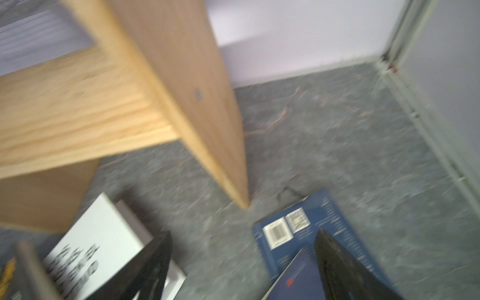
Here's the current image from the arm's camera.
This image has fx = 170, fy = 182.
Q: lateral offset of the white book at (107, 236) from the end effector's fingertips. Round it. Say it as you would aloud.
A: Left: twenty-two centimetres.
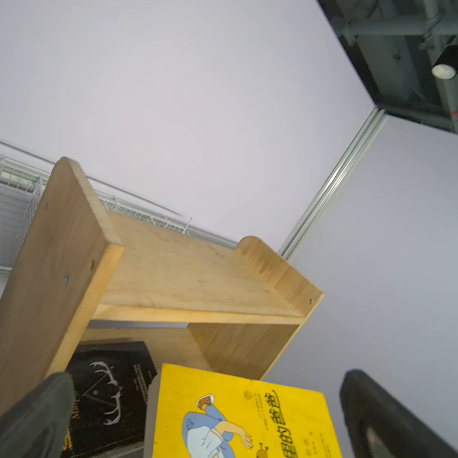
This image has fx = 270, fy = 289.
Q: lateral offset of the yellow book at (235, 428) from the end effector's fingertips. Round it. Say it as you would aloud.
A: Right: four centimetres.
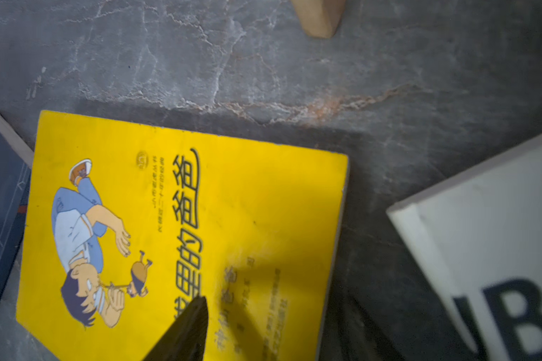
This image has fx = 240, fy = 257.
Q: lateral offset of the thick white book at (502, 232) from the end effector's fingertips. Round it. Say it as you would aloud.
A: Right: five centimetres.
